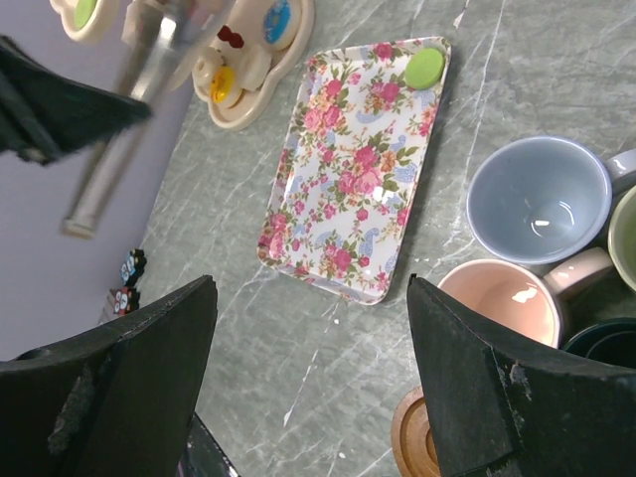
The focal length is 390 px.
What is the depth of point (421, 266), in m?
0.398
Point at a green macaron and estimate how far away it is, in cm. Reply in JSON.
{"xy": [424, 69], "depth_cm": 42.3}
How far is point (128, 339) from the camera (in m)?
0.086
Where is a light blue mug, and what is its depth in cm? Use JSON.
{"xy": [540, 196], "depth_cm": 30.2}
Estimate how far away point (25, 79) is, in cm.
28.8
